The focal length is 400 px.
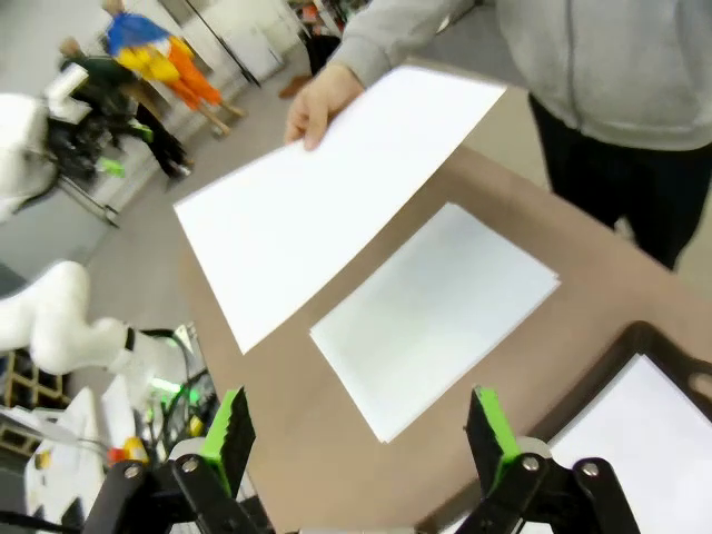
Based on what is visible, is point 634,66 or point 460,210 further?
point 460,210

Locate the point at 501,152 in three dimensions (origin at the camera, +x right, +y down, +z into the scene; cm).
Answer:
(68.3, -60.8, 178.3)

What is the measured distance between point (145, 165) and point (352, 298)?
4135mm

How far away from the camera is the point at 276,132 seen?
2.865 meters

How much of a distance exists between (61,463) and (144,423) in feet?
1.442

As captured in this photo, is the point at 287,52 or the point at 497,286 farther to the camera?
the point at 287,52

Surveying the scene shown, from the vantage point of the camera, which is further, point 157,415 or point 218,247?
point 157,415

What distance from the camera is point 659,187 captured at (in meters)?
0.509

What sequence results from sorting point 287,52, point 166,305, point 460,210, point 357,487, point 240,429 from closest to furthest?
point 240,429
point 357,487
point 460,210
point 166,305
point 287,52

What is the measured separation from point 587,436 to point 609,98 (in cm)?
39.9

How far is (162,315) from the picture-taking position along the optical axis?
94.25 inches

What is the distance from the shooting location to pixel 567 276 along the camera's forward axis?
17.84 inches

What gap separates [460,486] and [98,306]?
3.575 meters

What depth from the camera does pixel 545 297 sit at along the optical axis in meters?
0.455

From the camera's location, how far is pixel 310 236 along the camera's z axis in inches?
13.54

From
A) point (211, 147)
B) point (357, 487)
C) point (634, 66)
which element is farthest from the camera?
point (211, 147)

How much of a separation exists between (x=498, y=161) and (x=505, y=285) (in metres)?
1.464

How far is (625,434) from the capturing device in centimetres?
32.7

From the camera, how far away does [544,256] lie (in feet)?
1.578

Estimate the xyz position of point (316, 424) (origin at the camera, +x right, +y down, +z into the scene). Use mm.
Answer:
(-57, 195, 518)

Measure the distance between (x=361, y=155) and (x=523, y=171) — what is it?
1.532 metres

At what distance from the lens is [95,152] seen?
0.498m

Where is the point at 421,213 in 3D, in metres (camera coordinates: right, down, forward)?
(0.097, -0.104, 0.617)
